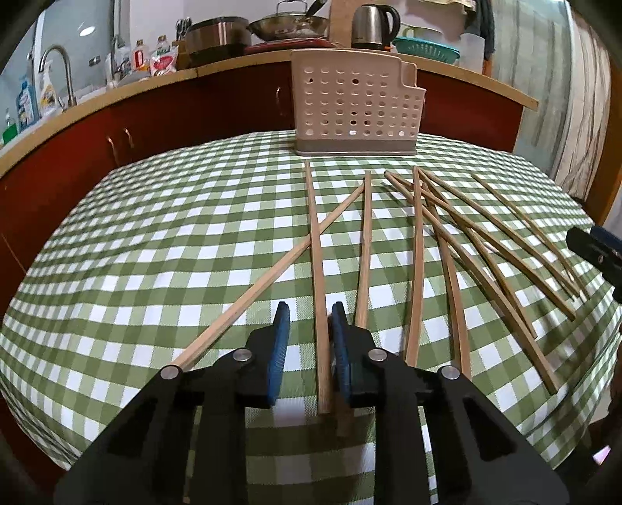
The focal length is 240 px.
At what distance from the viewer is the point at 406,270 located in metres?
0.151

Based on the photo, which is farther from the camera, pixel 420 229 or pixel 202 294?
pixel 420 229

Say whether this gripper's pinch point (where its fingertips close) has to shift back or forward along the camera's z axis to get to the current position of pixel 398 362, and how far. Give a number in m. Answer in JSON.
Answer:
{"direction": "back", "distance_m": 0.058}

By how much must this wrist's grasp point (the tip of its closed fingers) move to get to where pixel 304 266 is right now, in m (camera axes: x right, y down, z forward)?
(-0.005, -0.025, 0.026)

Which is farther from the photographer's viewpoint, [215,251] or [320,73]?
[320,73]

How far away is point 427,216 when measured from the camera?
0.182 metres

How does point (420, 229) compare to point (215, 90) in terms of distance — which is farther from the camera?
point (215, 90)

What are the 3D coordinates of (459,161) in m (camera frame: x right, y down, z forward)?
(0.240, -0.145, 0.316)

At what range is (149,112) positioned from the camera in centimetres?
49.4

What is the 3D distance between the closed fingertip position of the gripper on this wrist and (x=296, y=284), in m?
0.023

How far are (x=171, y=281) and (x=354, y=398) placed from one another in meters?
0.140

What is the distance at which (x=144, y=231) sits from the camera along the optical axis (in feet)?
0.630

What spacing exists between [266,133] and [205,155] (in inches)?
5.27

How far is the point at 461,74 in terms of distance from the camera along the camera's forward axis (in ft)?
1.356

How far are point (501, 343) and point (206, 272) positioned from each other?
0.653 feet

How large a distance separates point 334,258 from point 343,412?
0.324 feet

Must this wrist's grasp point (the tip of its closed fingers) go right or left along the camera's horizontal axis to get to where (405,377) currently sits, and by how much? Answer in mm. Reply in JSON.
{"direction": "right", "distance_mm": 30}

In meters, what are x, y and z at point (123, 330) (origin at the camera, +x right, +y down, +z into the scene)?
(-0.123, 0.052, 0.115)

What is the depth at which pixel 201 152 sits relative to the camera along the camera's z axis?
347 millimetres

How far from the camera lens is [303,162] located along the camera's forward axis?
0.942 feet

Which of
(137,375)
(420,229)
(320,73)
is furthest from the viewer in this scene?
(320,73)

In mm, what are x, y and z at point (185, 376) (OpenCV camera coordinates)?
(-42, 41, 63)

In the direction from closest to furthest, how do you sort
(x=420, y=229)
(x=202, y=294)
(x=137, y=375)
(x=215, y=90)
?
1. (x=137, y=375)
2. (x=202, y=294)
3. (x=420, y=229)
4. (x=215, y=90)

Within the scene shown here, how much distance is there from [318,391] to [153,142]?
2.512 feet

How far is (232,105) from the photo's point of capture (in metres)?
0.680

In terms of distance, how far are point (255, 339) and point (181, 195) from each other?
0.720 ft

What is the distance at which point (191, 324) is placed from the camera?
12.3cm
